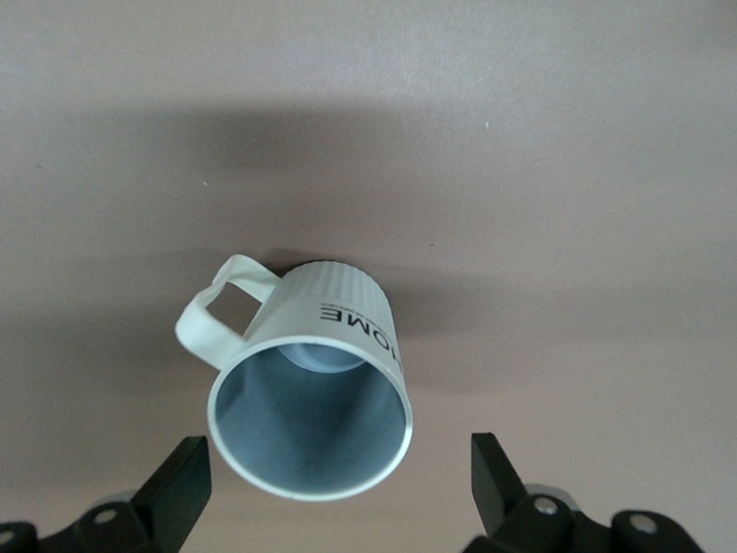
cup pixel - (x=333, y=335)
